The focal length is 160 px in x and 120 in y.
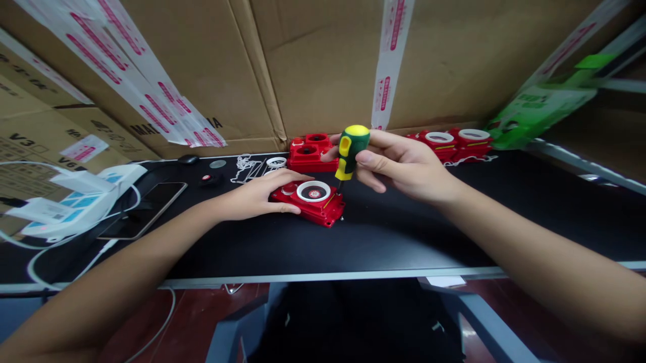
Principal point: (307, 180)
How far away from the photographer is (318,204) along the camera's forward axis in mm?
234

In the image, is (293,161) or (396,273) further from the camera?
(293,161)

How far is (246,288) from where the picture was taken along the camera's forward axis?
2.791ft

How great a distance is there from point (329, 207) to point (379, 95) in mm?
347

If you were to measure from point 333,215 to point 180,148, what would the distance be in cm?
49.5

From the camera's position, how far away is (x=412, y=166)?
159mm

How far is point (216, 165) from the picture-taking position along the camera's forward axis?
0.44 metres

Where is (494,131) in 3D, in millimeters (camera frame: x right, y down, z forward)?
(464, -162, 391)

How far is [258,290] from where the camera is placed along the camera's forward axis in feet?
2.76

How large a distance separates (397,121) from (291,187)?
0.36 meters

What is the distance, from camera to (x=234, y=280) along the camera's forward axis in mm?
222

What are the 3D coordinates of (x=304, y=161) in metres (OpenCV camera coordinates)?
(-0.008, -0.061, 0.360)

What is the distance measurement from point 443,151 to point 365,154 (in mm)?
320

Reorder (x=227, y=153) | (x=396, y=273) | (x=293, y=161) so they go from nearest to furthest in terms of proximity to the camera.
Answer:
(x=396, y=273) → (x=293, y=161) → (x=227, y=153)

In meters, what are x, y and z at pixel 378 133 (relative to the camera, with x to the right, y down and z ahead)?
(0.075, -0.067, 0.168)

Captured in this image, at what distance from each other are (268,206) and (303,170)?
0.16 m

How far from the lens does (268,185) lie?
0.24 m

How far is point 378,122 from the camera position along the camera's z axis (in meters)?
0.41

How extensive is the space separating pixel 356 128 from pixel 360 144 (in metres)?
0.02

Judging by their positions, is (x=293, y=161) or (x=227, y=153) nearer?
(x=293, y=161)

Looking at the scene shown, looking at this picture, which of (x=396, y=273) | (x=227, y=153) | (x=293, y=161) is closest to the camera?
(x=396, y=273)

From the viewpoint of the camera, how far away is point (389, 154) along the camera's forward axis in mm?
180
